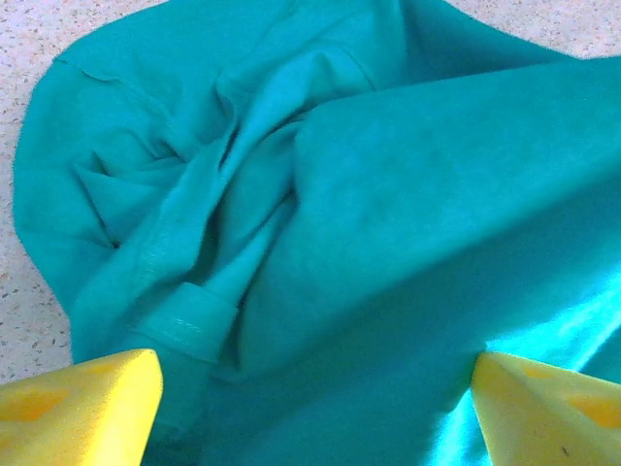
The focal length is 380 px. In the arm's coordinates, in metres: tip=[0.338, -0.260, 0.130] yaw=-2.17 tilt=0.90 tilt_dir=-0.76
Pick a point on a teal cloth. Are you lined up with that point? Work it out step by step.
Teal cloth: pixel (231, 180)
Where the gripper would land if it went straight down: (278, 382)
Gap right in the picture ≈ -0.029 m
Gap up in the picture ≈ 0.085 m
Picture right, in the arm's axes = (cos(yaw), sin(yaw)) = (cos(-2.17), sin(-2.17)) = (-0.564, -0.826)
Picture up, in the arm's axes = (-sin(yaw), cos(yaw)) = (0.826, -0.564)
Move = gap right * picture right + gap up * picture up = -0.029 * (-0.564, -0.826) + 0.085 * (0.826, -0.564) = (0.087, -0.024) m
New position = tip + move = (0.338, -0.260) + (0.087, -0.024) = (0.425, -0.284) m
Length of the move = sqrt(0.087^2 + (-0.024)^2) = 0.090 m
Lined up (within 0.02 m)? 0.090 >= 0.02, so no
